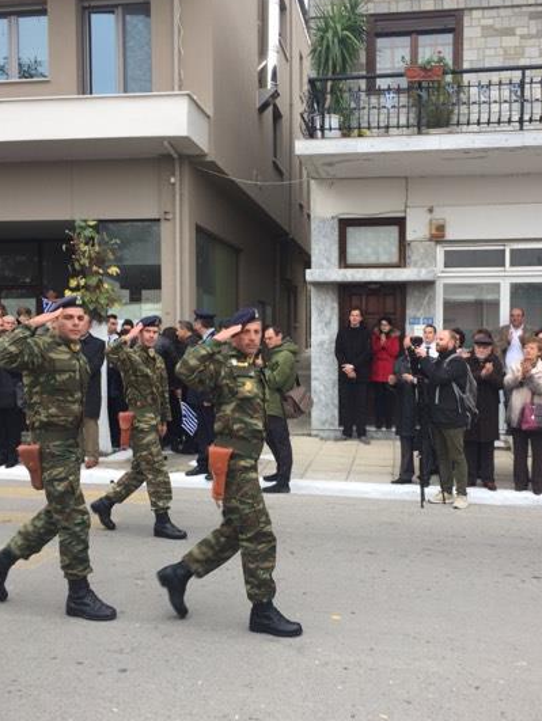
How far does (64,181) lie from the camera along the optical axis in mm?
13280

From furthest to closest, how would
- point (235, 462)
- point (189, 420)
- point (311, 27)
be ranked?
point (311, 27), point (189, 420), point (235, 462)

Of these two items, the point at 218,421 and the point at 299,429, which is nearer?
the point at 218,421

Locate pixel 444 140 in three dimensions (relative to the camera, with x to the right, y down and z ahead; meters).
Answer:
(2.40, -3.04, 10.39)

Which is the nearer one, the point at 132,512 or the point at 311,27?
the point at 132,512

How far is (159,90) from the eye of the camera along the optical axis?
12.9 m

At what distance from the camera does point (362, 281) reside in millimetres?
11828

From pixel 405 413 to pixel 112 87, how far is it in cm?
842

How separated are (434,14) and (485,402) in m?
7.18

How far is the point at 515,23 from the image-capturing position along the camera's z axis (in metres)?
11.9

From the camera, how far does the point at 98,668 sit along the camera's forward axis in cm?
397

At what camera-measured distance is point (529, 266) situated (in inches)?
456

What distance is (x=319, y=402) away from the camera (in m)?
12.1

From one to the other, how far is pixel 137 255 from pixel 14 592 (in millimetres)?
9096

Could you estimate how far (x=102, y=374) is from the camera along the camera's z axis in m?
10.5

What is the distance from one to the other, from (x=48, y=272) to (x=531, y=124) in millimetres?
10079

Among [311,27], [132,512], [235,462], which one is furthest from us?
[311,27]

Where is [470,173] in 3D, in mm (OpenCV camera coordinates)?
(3042, -2855, 11466)

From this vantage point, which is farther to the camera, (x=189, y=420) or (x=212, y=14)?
(x=212, y=14)

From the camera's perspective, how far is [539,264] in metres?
11.6

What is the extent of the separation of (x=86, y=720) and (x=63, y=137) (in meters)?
10.5

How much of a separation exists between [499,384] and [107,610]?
5235 millimetres

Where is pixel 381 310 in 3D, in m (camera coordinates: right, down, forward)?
(1.77, -0.81, 12.12)
